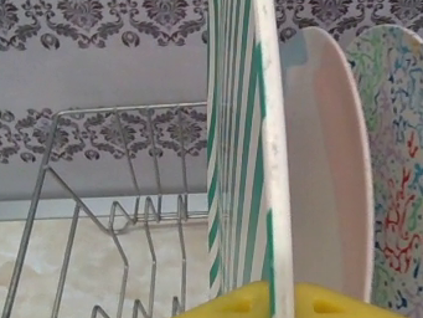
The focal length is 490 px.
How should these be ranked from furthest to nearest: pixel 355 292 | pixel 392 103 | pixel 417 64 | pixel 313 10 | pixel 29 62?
pixel 29 62
pixel 313 10
pixel 392 103
pixel 417 64
pixel 355 292

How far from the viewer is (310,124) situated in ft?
0.932

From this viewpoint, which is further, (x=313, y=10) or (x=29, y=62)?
(x=29, y=62)

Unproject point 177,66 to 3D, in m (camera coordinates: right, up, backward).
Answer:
(-0.026, 0.074, -0.391)

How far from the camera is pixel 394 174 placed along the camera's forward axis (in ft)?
0.927

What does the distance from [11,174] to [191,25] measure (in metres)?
0.252

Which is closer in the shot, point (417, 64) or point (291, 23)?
point (417, 64)

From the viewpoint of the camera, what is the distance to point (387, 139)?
0.294 metres

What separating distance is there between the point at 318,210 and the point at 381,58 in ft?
0.385

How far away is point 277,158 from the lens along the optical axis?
0.073 metres

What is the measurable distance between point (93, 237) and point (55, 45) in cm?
18.4

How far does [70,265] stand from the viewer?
457 millimetres

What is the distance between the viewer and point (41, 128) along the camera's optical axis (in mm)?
450

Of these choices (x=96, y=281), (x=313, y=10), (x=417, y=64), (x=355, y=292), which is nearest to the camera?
(x=355, y=292)

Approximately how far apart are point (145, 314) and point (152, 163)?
13.9 cm

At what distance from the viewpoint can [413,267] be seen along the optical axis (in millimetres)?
253

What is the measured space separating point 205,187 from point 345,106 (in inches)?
11.52

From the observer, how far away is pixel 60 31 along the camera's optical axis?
0.367 meters

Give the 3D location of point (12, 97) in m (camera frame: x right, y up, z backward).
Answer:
(-0.162, 0.051, -0.420)

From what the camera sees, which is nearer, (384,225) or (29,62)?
(384,225)

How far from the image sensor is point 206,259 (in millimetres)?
451

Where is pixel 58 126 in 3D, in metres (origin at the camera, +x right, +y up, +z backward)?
(-0.133, 0.030, -0.447)

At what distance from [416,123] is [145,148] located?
27.3cm
